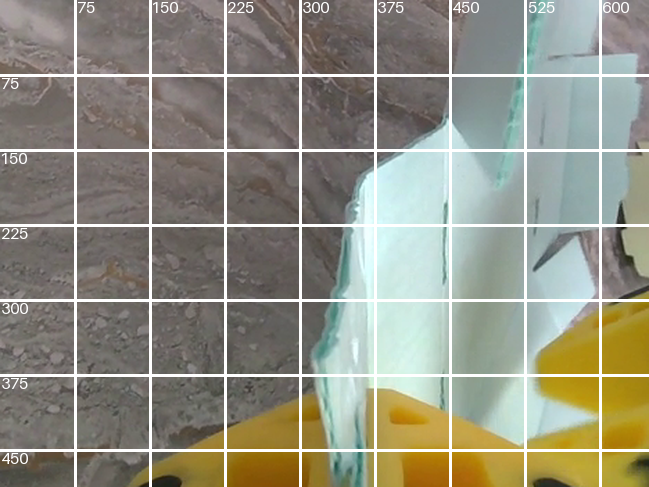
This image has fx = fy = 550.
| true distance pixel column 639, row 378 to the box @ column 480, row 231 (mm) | 79 |
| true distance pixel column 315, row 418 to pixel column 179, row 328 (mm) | 103 |
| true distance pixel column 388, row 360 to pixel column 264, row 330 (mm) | 94 |
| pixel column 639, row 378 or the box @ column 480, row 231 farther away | pixel column 639, row 378 |
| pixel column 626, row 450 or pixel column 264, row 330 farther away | pixel column 264, row 330 |
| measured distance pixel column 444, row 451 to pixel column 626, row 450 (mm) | 67 |
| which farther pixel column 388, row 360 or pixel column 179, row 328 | pixel column 179, row 328 |
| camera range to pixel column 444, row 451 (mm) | 70 |
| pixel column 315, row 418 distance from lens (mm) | 81 |
